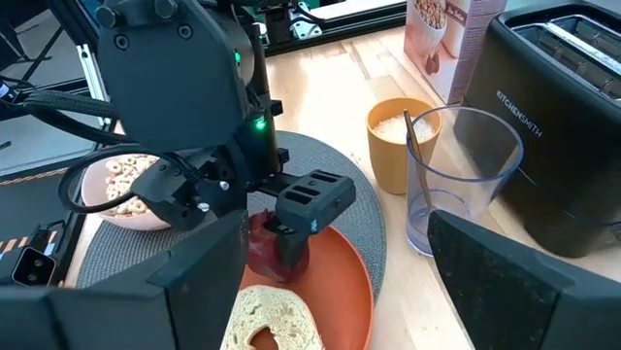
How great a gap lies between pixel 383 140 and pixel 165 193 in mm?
213

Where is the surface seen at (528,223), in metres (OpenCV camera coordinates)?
(0.237, 0.055, 0.337)

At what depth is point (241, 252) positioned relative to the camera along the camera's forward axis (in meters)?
0.096

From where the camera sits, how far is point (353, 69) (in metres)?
0.602

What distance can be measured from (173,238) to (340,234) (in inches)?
8.33

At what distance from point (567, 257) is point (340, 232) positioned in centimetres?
23.1

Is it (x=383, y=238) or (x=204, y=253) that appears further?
(x=383, y=238)

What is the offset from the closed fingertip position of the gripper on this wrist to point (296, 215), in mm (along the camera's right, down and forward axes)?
(-18, 8, 85)

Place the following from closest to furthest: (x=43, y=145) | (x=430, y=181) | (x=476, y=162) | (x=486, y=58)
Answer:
(x=430, y=181) → (x=476, y=162) → (x=486, y=58) → (x=43, y=145)

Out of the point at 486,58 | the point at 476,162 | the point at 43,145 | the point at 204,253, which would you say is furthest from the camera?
the point at 43,145

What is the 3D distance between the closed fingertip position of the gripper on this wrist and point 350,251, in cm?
22.6

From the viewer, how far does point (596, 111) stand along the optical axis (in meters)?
0.244

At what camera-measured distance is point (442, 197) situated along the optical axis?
0.247 metres

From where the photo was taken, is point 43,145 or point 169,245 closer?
point 169,245

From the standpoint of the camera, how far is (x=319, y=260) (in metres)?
0.339

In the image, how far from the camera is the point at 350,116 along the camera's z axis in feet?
1.676

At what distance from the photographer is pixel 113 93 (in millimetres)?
141

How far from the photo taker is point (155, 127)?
5.81 inches

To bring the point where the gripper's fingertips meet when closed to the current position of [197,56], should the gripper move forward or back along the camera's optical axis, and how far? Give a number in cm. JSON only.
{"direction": "forward", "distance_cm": 2.6}

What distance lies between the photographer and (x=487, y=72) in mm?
353

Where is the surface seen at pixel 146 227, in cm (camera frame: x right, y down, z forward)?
(-18.9, 6.4, 36.2)

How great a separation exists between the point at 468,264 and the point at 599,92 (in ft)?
0.867

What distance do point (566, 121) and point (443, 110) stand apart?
10.5cm

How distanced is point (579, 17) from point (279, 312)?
17.14 inches

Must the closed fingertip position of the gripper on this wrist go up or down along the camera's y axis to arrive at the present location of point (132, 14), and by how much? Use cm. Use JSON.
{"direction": "up", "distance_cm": 8.4}

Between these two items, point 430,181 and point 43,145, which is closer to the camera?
point 430,181

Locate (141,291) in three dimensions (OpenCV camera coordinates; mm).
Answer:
(-31, 22, 57)
